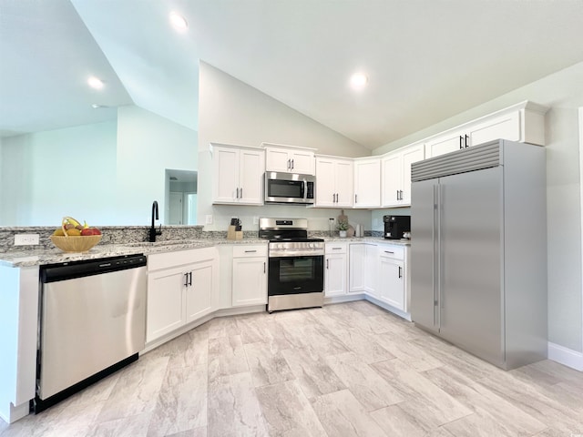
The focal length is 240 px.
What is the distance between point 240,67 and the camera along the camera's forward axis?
334 centimetres

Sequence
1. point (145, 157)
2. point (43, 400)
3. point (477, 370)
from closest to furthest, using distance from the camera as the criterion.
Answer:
point (43, 400)
point (477, 370)
point (145, 157)

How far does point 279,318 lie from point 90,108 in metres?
5.77

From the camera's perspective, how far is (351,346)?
2.29 meters

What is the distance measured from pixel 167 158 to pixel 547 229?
6254 mm

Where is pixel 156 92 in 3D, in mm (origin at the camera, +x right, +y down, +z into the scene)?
(-2485, -2318, 4383)

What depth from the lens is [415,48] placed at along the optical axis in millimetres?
2307

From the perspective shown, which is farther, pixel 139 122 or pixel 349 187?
pixel 139 122

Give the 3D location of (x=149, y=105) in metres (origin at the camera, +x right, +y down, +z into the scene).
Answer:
(-2.98, -2.39, 5.02)

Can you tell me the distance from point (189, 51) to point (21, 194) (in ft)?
17.9

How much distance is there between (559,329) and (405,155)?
2.31m

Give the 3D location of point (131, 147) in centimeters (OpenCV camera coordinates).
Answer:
(-353, -156, 526)

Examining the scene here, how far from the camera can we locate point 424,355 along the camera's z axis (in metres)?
2.14

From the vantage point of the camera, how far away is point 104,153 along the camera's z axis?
573 centimetres

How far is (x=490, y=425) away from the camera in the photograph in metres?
1.38

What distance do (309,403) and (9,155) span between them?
8.09 meters

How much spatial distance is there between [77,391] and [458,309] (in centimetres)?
311

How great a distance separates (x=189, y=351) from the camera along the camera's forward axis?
2188 millimetres

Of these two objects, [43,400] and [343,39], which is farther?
[343,39]

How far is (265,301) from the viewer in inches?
122

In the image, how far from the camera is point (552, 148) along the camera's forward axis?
214 cm

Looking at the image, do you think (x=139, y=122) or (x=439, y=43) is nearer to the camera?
(x=439, y=43)

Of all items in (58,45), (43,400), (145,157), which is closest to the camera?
(43,400)
